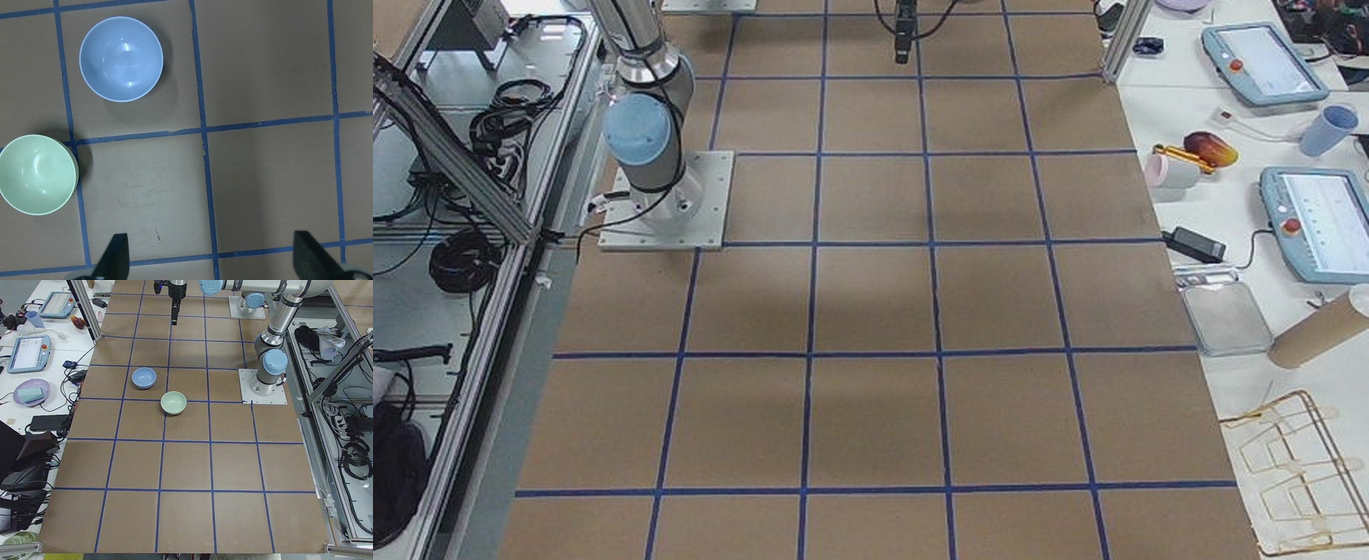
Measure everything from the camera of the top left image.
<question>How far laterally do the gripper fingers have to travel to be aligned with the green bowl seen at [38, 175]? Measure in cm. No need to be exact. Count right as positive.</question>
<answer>-29</answer>
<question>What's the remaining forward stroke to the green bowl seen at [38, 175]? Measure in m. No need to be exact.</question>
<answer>0.33</answer>
